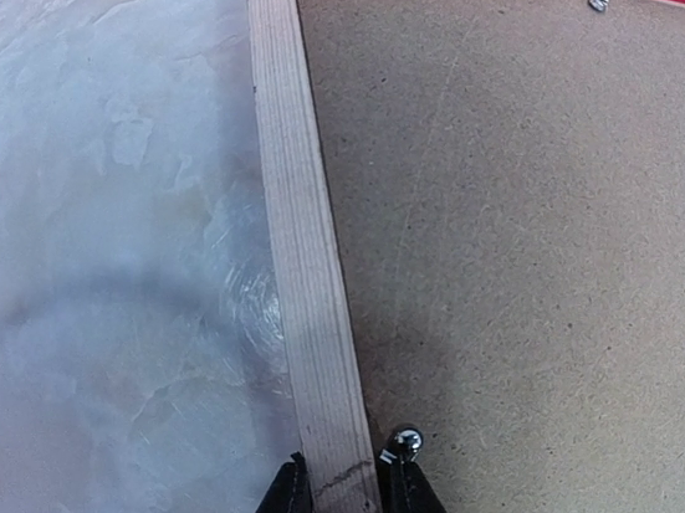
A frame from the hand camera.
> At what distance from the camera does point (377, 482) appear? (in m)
Depth: 0.091 metres.
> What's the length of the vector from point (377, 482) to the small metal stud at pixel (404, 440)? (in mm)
About 16 millimetres.
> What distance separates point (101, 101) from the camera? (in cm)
Roughly 13.3 centimetres.
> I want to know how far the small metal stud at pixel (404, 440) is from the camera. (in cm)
That's 10.4 centimetres.
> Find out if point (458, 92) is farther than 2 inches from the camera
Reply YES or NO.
YES
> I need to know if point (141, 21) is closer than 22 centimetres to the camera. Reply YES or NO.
YES
